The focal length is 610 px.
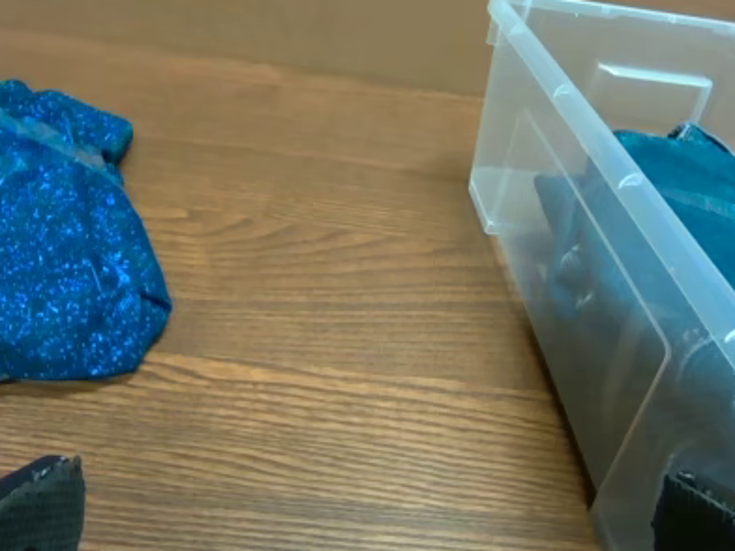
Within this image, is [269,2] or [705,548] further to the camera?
[269,2]

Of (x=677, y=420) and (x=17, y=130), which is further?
(x=17, y=130)

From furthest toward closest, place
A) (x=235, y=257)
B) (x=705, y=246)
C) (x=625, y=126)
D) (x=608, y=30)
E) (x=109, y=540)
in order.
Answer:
(x=625, y=126), (x=608, y=30), (x=235, y=257), (x=705, y=246), (x=109, y=540)

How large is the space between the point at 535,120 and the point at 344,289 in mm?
143

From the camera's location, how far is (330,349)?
321 mm

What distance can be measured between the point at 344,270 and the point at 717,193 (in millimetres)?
226

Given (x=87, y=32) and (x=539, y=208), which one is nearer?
(x=539, y=208)

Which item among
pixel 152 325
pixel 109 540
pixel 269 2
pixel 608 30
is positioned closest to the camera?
pixel 109 540

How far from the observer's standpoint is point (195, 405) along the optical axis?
0.28 m

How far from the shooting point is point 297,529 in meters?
0.25

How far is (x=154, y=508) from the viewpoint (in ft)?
0.80

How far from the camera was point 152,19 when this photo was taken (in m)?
0.56

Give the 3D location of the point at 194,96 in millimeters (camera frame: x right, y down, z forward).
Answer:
(-146, -151, 516)

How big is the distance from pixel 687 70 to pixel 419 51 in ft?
0.80

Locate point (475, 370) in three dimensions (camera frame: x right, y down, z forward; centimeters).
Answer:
(5.8, 5.1, 32.6)

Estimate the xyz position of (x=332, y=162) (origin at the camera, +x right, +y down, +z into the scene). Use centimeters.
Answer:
(-2.6, -8.6, 46.5)

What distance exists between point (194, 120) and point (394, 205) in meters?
0.18

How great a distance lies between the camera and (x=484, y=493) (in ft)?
0.89

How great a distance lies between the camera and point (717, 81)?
0.44 metres

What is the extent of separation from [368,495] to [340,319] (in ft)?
0.35

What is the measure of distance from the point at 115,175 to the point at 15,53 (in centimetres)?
26.7

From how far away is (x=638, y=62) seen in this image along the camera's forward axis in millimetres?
428

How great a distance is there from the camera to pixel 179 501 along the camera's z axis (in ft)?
0.81
